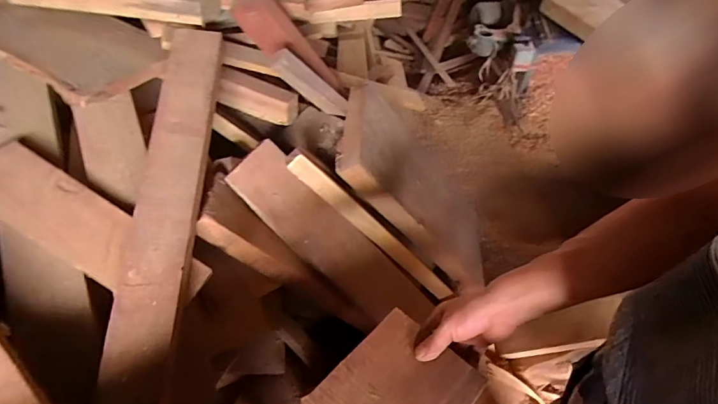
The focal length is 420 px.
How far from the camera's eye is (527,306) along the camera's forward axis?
484mm

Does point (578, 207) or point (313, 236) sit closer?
point (313, 236)

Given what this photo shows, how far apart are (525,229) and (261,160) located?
1065 millimetres

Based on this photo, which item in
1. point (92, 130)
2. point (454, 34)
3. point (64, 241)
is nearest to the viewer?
point (64, 241)

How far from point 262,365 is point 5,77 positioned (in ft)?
3.00

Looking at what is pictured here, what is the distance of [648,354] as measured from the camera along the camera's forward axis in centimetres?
31.2

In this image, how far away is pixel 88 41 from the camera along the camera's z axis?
3.364 ft

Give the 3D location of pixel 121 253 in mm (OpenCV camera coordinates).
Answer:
(-443, 96, 782)

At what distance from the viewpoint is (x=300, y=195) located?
96.8 centimetres

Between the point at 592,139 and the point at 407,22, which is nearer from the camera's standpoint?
the point at 592,139

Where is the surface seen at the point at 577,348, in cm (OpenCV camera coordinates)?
(57.6, 38.8, 110.6)

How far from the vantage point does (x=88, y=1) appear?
1028mm

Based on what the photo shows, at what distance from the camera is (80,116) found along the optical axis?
0.90m

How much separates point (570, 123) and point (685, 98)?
431 mm

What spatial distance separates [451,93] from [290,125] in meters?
1.12

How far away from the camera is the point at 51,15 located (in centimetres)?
103.1

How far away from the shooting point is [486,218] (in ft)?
5.20

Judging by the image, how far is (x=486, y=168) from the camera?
5.518ft

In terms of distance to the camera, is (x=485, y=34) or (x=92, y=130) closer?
(x=92, y=130)

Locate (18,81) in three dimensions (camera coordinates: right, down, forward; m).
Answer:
(-0.739, -0.261, 0.910)

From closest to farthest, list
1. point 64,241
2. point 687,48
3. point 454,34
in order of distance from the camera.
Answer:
1. point 64,241
2. point 687,48
3. point 454,34

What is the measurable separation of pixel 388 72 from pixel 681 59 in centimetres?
107.8

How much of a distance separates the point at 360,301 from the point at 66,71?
3.008 feet
